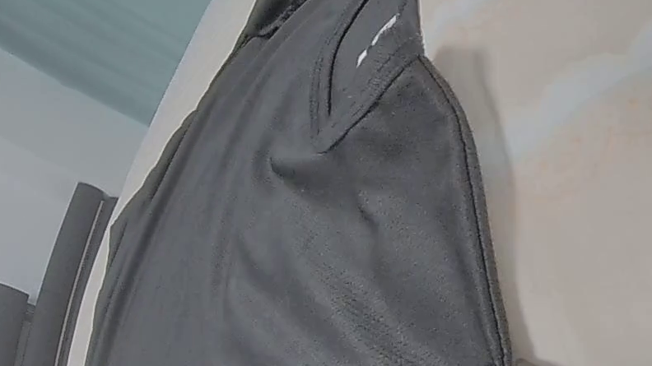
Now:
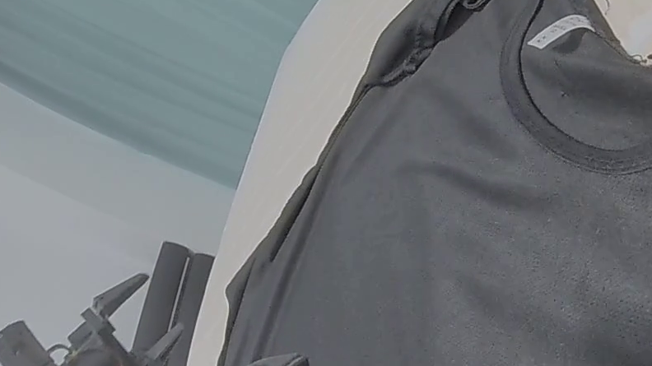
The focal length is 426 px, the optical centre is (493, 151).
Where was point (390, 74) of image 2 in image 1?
[266, 27]
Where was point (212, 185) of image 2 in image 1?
[133, 124]
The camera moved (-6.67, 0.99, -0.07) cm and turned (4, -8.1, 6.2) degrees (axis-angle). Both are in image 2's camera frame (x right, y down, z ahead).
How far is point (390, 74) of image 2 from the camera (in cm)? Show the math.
Match in image 1: (266, 27)
Lens distortion: too large to triangulate
Depth ≈ 36.6 cm
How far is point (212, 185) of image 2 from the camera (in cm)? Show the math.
Match in image 1: (133, 124)
Lens distortion: too large to triangulate
Depth ≈ 228.4 cm
